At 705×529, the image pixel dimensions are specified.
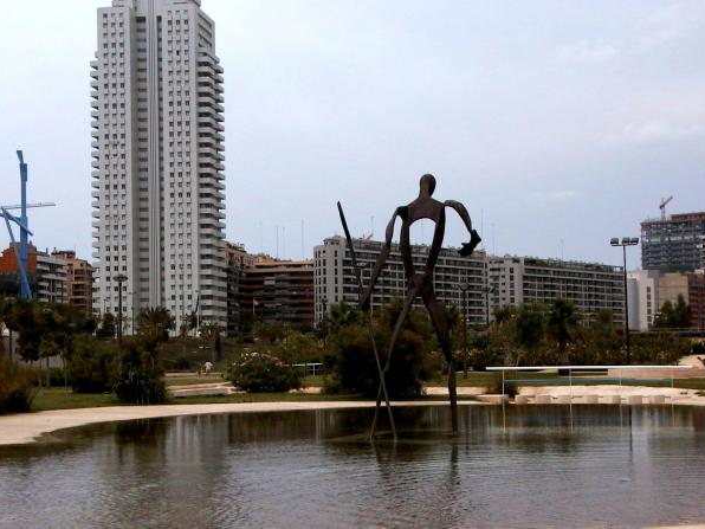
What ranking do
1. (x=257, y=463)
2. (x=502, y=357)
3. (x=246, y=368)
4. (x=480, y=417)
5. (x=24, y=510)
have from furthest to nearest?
1. (x=502, y=357)
2. (x=246, y=368)
3. (x=480, y=417)
4. (x=257, y=463)
5. (x=24, y=510)

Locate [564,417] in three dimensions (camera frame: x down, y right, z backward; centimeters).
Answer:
(372, 518, -2408)

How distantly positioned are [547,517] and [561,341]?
5268 cm

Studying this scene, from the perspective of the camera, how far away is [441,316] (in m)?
17.1

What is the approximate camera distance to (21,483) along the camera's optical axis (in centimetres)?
1263

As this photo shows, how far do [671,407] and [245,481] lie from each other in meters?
17.5

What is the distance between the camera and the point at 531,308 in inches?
2543

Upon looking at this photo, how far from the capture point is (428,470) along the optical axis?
13.3 metres

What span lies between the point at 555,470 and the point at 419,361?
20.3 metres

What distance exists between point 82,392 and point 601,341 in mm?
31564

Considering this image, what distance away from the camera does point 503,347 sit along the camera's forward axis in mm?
64215

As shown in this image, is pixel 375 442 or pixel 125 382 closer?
pixel 375 442

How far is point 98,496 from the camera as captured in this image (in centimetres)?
1151

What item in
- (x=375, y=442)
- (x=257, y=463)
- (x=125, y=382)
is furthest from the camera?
(x=125, y=382)

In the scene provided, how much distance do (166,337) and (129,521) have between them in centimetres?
4462

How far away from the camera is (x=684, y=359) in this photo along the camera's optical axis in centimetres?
6143

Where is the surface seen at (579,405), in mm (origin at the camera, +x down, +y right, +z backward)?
(4192, 6747, -29382)

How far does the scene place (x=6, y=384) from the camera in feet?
85.7

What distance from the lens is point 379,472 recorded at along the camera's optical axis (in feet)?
43.1

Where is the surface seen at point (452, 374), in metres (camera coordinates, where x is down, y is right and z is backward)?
(1.93, 1.76, -17.34)

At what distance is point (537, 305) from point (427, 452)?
162 ft

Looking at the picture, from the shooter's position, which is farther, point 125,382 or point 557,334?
point 557,334
